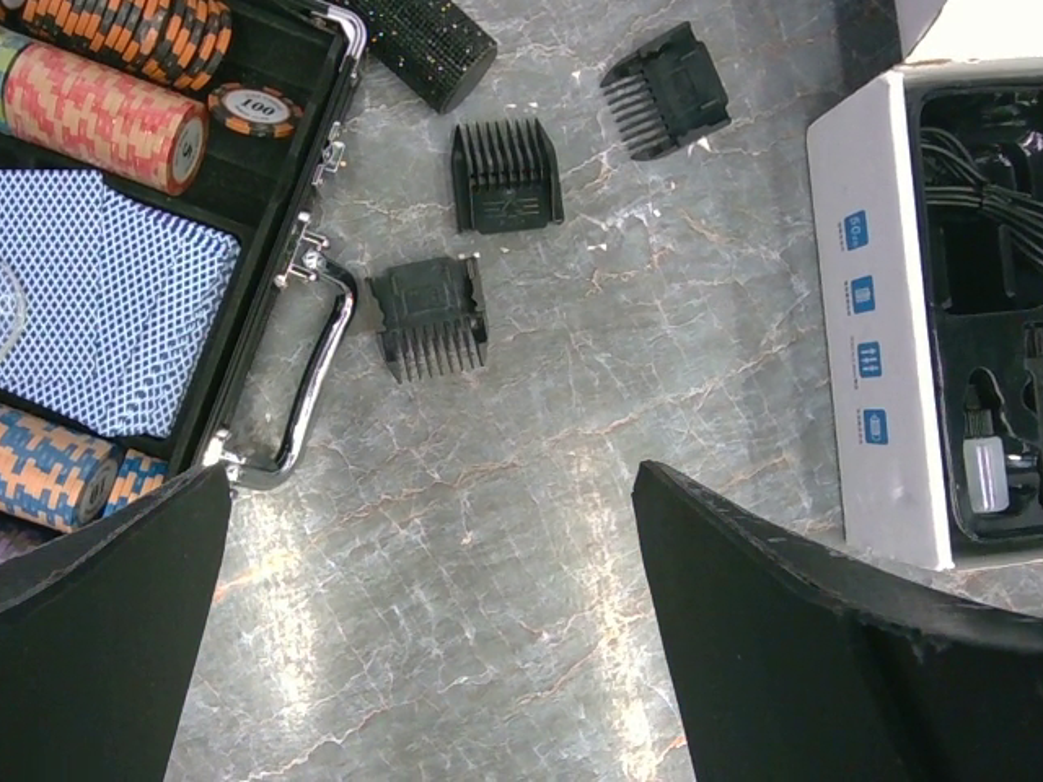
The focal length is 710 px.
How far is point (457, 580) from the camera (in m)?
0.326
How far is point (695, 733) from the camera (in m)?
0.116
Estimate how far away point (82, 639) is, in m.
0.087
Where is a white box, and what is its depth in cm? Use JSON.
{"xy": [978, 41], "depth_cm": 28.8}
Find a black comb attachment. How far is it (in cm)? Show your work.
Position in the image: (665, 93)
Opposite edges: (641, 48), (689, 142)
Span in the image = √((689 - 641)² + (142 - 48)²) = 106 px
Real span ≈ 4.9 cm
Distance = focal length × real span / span in the image = 710 × 4.9 / 106 = 32.8 cm
